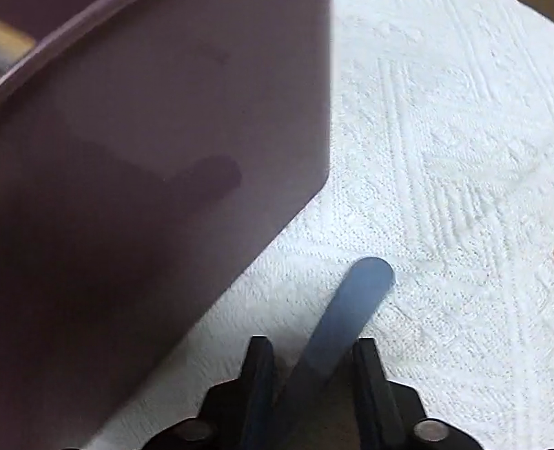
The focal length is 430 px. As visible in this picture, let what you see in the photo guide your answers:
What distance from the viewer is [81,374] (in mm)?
101

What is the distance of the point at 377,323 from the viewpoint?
12.8 centimetres

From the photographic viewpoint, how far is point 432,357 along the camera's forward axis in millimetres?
120

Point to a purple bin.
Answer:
(88, 213)

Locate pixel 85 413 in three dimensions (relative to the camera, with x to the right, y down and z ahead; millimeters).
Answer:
(-59, 56, 110)

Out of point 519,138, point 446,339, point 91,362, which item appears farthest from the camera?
point 519,138

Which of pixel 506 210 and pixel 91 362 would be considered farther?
pixel 506 210

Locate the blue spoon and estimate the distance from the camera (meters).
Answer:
[343,316], 0.129 meters

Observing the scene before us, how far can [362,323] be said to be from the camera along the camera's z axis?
127mm

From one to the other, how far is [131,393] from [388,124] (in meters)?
0.140

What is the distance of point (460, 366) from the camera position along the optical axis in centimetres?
11.7

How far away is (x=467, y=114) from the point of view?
16.5cm

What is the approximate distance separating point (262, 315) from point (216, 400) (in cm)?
4.6

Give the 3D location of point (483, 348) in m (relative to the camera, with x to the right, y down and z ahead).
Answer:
(0.065, 0.039, 0.119)

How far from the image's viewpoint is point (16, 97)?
2.10 inches

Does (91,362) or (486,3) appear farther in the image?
(486,3)

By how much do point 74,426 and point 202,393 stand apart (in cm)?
4.3

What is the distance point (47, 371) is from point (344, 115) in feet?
0.468

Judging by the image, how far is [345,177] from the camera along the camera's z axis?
0.511 feet
